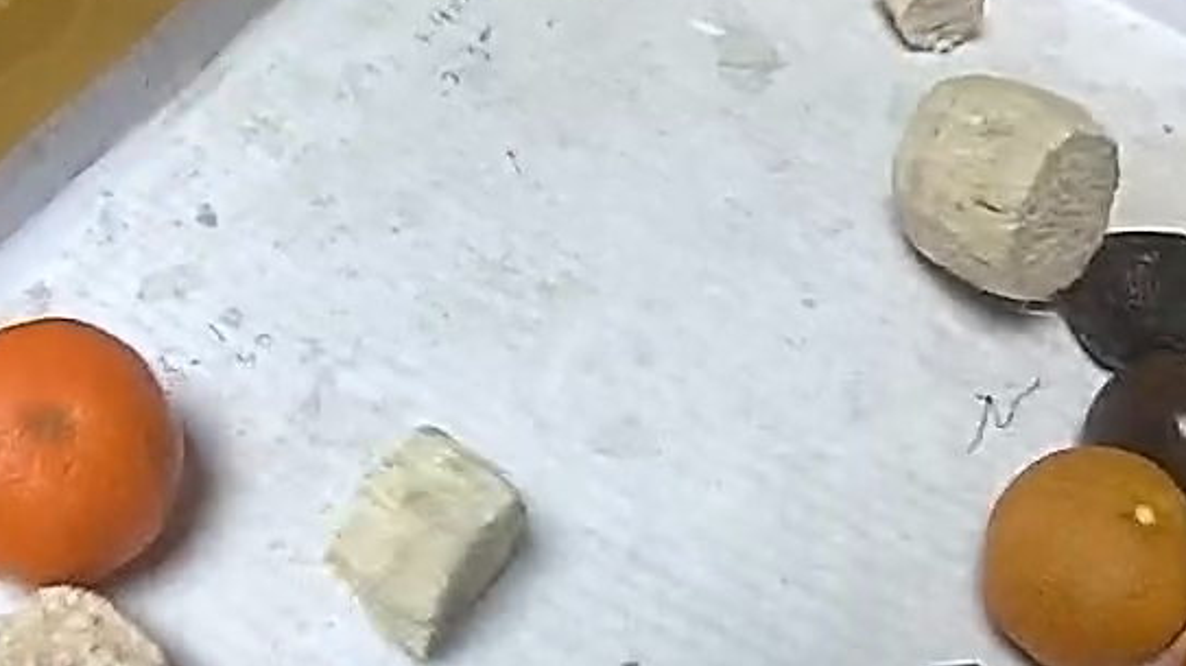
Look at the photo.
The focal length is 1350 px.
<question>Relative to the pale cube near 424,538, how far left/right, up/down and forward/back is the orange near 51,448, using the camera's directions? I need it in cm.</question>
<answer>Left by 4 centimetres; up by 1 centimetre; back by 1 centimetre</answer>
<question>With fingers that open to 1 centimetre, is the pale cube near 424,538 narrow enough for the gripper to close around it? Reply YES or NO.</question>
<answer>NO</answer>
